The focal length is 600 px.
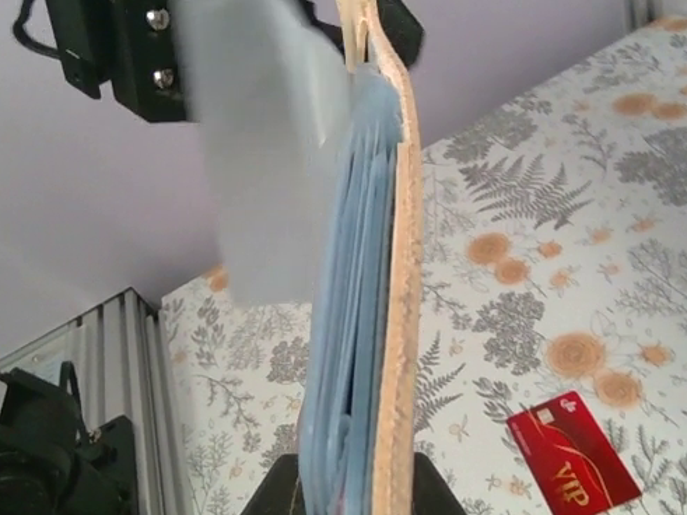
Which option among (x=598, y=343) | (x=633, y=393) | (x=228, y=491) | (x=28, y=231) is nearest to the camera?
(x=633, y=393)

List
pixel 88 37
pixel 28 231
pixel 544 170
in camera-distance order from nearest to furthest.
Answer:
pixel 88 37
pixel 544 170
pixel 28 231

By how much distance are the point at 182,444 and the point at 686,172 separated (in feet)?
1.672

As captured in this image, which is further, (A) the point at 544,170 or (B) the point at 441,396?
(A) the point at 544,170

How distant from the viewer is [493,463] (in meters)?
0.406

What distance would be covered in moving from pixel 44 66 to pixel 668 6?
713mm

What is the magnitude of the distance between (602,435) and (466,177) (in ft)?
1.085

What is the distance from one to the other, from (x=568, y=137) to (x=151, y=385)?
19.80 inches

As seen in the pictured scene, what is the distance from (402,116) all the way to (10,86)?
617 millimetres

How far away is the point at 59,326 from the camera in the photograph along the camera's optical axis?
0.739m

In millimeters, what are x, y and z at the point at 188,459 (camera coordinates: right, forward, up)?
(-134, 515, -175)

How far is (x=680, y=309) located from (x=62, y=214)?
0.612m

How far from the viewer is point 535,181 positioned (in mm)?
601

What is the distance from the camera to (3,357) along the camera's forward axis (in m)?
0.734

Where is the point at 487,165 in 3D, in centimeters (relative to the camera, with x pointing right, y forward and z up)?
(15.6, 65.0, 9.9)

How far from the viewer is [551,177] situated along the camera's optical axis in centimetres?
59.6

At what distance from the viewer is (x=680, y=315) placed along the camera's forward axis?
431mm

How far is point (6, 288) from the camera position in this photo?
0.693 meters

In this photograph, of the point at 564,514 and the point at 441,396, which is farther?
the point at 441,396

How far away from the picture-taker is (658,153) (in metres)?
0.561

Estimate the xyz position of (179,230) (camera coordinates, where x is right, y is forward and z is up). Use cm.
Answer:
(-19.6, 72.3, 3.2)

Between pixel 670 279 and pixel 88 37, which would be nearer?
pixel 88 37

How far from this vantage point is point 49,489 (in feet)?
1.344
